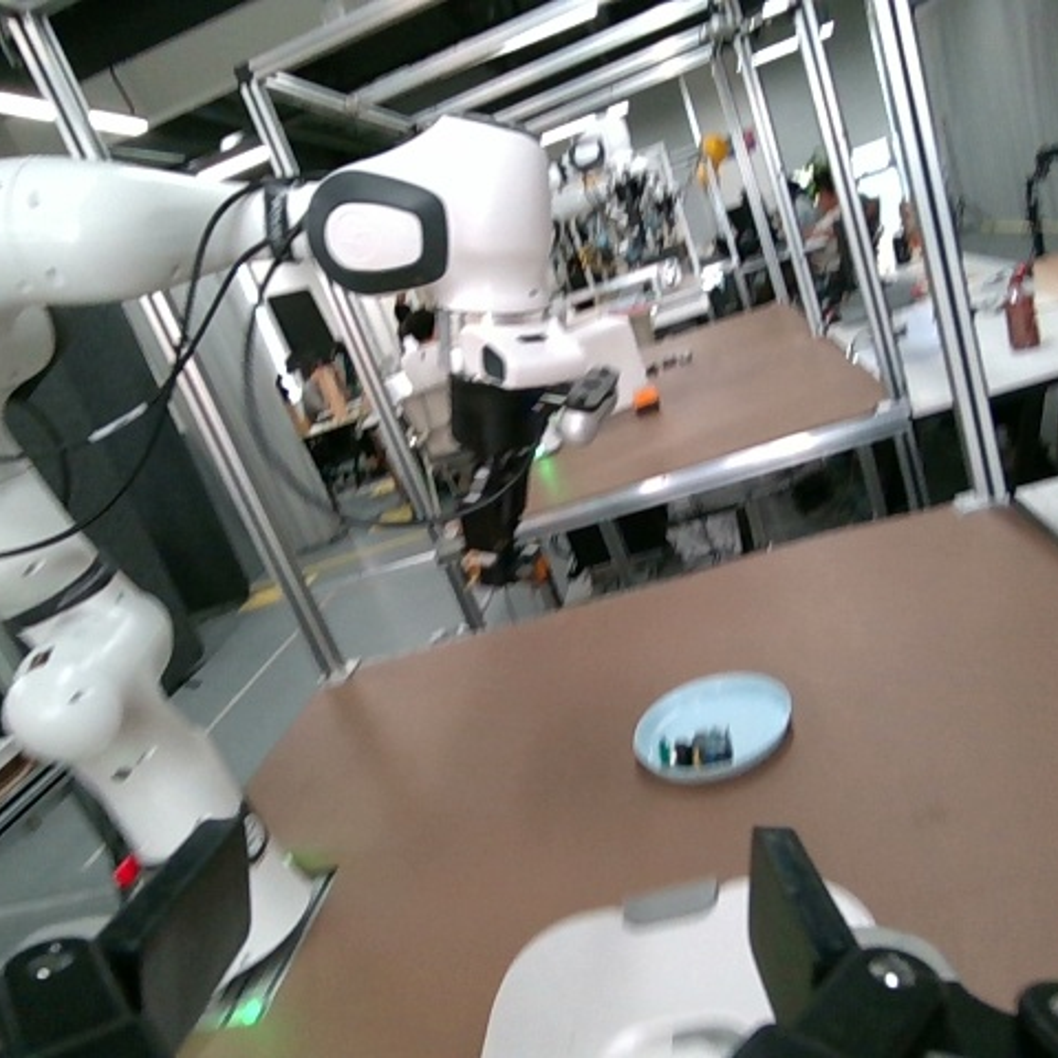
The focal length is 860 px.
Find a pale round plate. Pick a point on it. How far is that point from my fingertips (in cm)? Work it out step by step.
Where the fingertips would meet: pixel (506, 843), depth ≈ 16.4 cm
Pale round plate: pixel (746, 704), depth ≈ 100.9 cm
Ahead = object depth − fingertip depth = 100.9 − 16.4 = 84.5 cm
Right of the fingertips ≈ 22.7 cm
Down from the fingertips ≈ 14.3 cm
Straight-line distance = √(ahead² + right² + down²) = √(84.5² + 22.7² + 14.3²) = 88.7 cm
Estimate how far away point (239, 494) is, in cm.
142.5
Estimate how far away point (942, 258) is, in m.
1.23
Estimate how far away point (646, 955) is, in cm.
51.5
